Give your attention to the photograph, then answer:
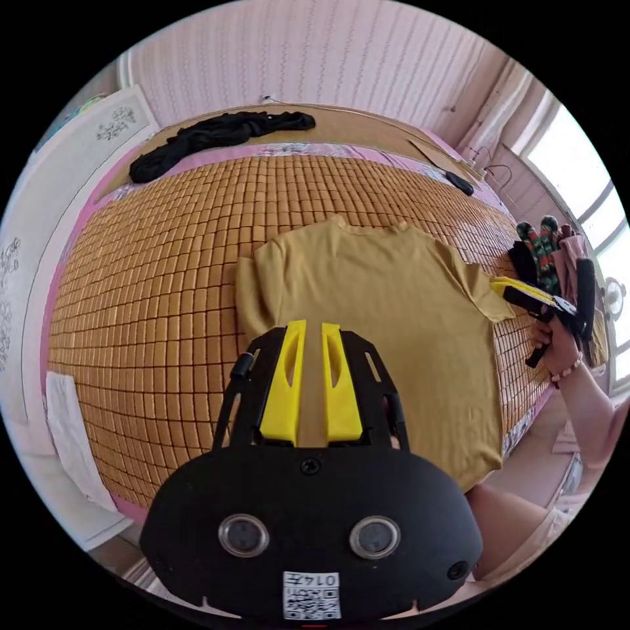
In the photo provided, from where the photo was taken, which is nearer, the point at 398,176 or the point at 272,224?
the point at 272,224

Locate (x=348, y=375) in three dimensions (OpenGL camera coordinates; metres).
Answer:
(0.014, -0.025, -0.083)

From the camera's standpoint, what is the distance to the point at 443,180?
525 mm

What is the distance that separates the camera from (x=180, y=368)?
0.23m

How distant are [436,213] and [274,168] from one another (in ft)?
1.57

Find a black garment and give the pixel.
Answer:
(216,131)

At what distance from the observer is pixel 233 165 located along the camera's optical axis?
37.9cm

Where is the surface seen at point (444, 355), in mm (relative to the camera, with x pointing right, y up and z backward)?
(233, -62, -289)

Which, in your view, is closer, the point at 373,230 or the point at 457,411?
the point at 457,411

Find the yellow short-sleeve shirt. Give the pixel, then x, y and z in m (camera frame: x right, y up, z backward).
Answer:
[394, 315], at (0.131, 0.010, -0.300)

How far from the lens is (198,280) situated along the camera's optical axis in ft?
0.88

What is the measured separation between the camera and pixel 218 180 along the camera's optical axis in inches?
13.97

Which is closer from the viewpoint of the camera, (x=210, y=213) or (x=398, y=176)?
(x=210, y=213)

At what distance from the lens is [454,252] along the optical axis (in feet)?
1.17

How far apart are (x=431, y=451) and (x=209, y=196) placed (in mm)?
692

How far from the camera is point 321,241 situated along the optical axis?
32.4cm

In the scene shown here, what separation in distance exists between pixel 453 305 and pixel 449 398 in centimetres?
18.8

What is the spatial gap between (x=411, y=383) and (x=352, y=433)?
0.838 ft

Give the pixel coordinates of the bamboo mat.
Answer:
(144, 262)

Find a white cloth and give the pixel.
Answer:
(72, 426)

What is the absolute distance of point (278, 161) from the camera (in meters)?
0.40
